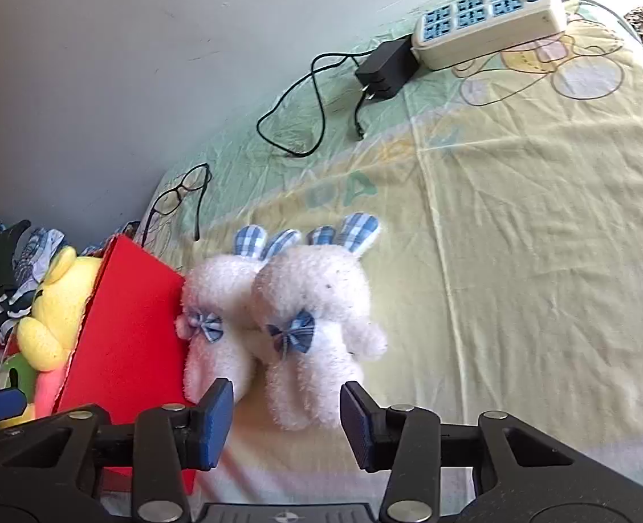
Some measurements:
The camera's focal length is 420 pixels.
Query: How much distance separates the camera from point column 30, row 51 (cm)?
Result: That's 57.4 centimetres.
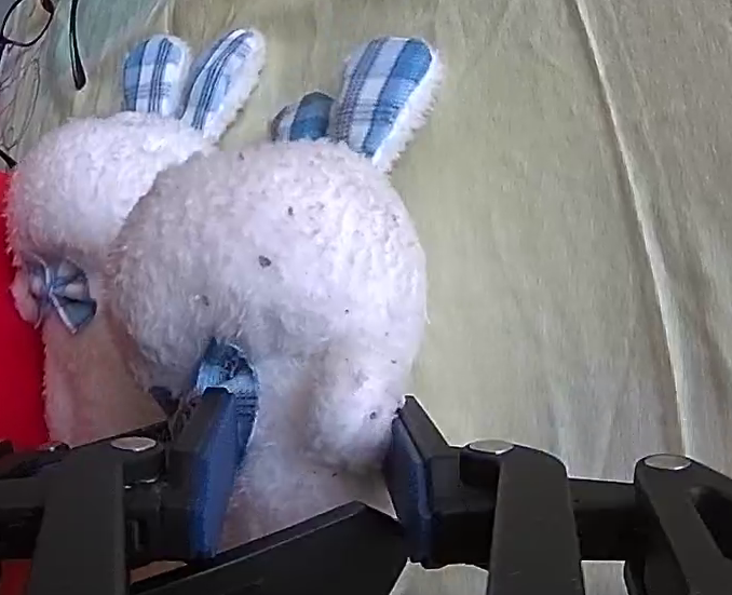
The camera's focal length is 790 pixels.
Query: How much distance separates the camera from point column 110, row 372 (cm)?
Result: That's 24.5 centimetres.
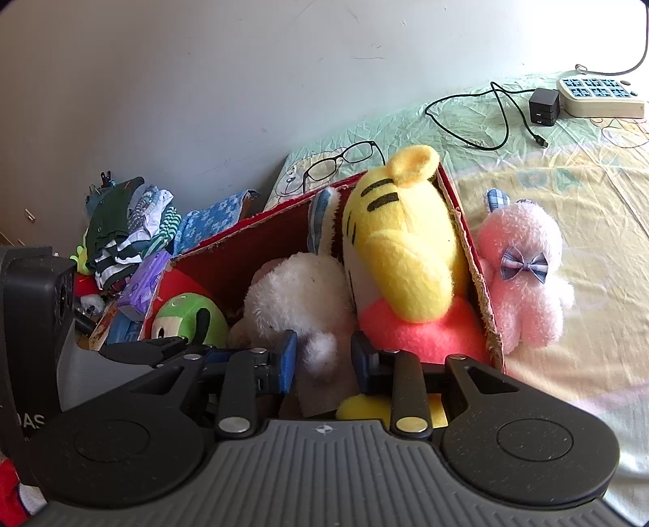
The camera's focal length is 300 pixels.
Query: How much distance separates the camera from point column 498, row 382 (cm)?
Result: That's 6.7 centimetres.
